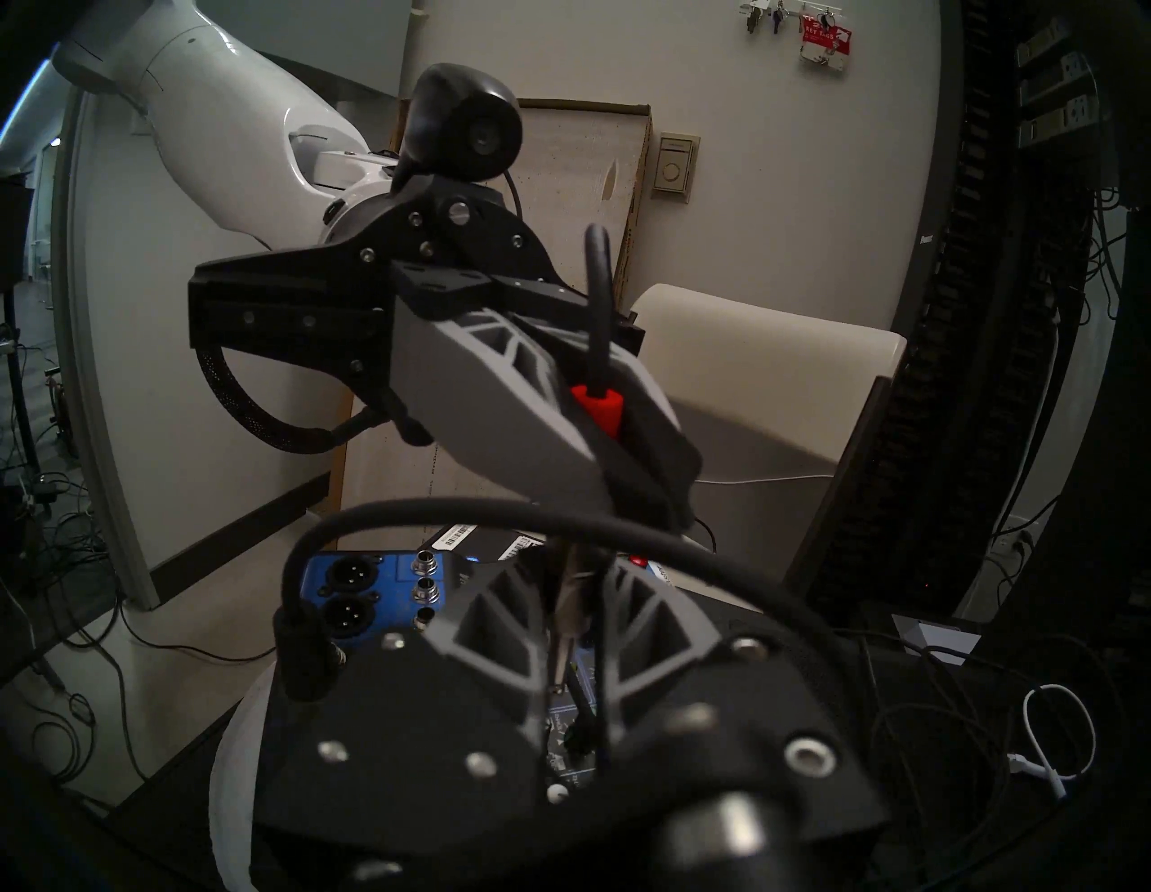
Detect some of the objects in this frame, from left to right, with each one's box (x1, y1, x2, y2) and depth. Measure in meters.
1. black cable: [281, 498, 864, 735], 0.067 m
2. white chair: [632, 284, 906, 589], 0.698 m
3. beige wall switch: [653, 133, 700, 203], 0.892 m
4. red tag: [802, 15, 852, 55], 0.686 m

